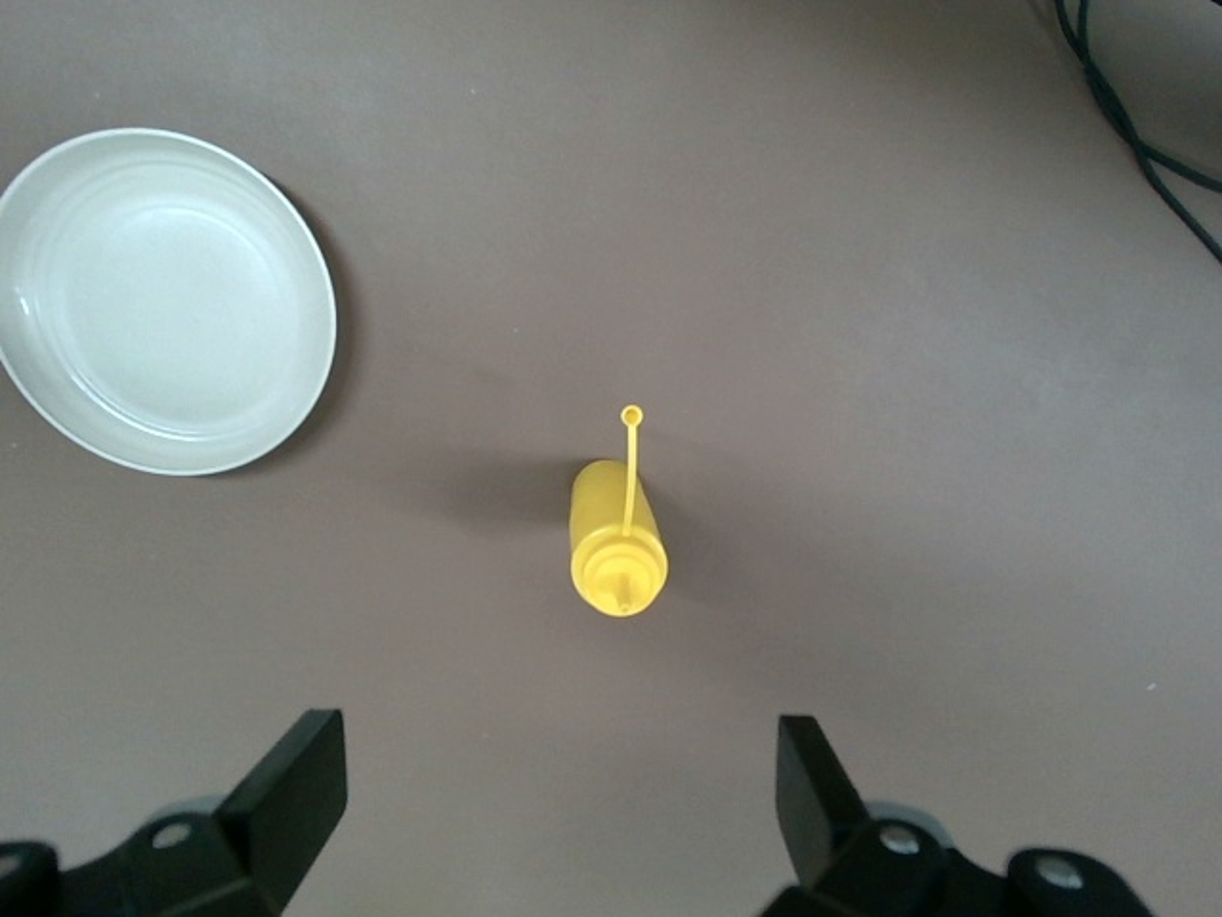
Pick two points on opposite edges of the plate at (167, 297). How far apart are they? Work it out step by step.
Real span: about 19.9 cm
Opposite edges: (168, 132), (168, 472)
Apparent span = 472 - 132 = 340 px
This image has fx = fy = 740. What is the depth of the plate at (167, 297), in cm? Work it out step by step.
Distance from the camera = focal length * real span / apparent span = 740 * 19.9 / 340 = 43.3 cm
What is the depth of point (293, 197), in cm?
44.3
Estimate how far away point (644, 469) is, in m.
0.50
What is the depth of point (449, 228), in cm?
45.2
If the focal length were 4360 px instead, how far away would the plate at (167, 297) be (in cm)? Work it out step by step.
Distance from the camera = focal length * real span / apparent span = 4360 * 19.9 / 340 = 255.2 cm
